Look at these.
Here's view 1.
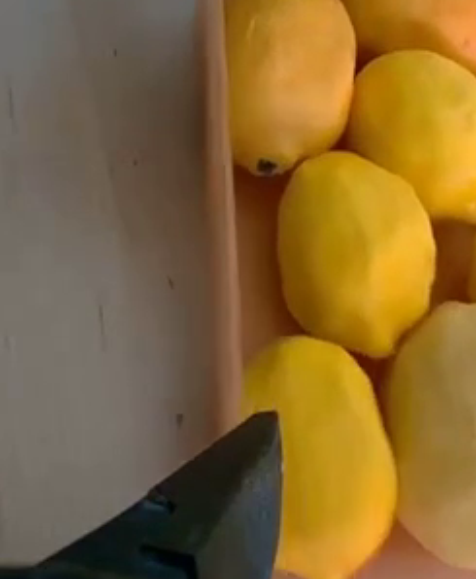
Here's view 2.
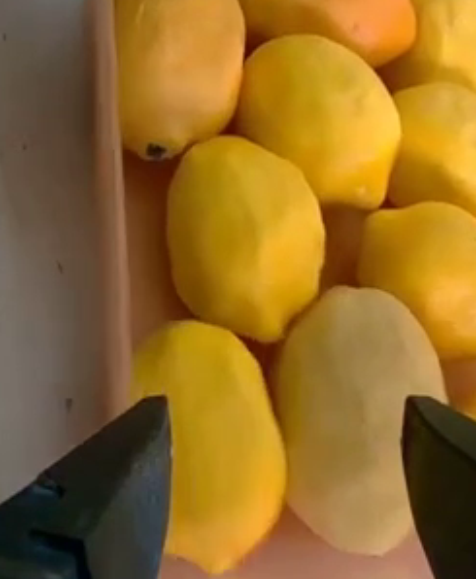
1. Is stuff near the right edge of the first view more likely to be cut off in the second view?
No
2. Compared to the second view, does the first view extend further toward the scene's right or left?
Left
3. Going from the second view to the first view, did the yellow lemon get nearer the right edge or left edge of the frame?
Right edge
